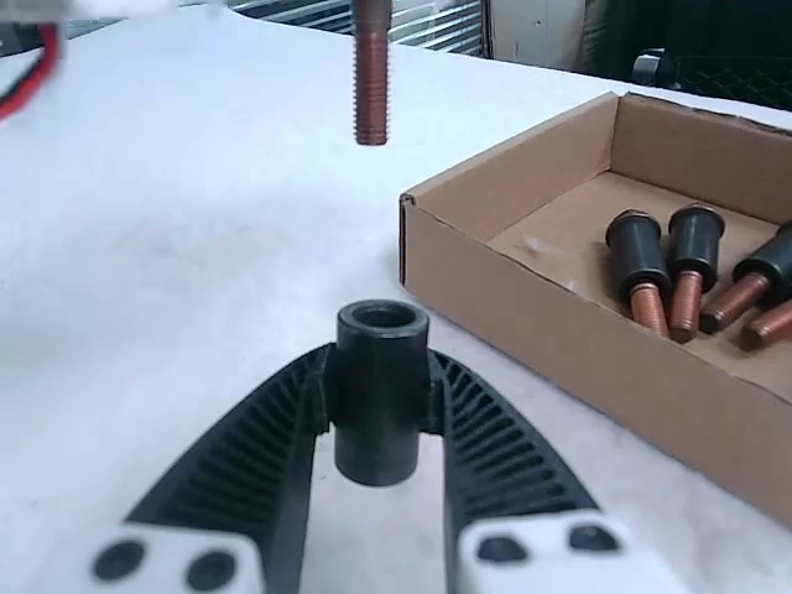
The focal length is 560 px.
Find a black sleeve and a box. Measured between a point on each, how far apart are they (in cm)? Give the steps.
Black sleeve: at (383, 373), depth ≈ 11.7 cm
Box: at (545, 333), depth ≈ 18.0 cm
Difference in the image plane ≈ 5.0 cm
Depth difference = 18.0 − 11.7 = 6.3 cm
Distance = √(difference in the image plane² + depth difference²) = √(5.0² + 6.3²) = 8.0 cm
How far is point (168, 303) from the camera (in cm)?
23.7
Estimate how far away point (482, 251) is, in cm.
18.3
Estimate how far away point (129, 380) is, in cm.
20.1
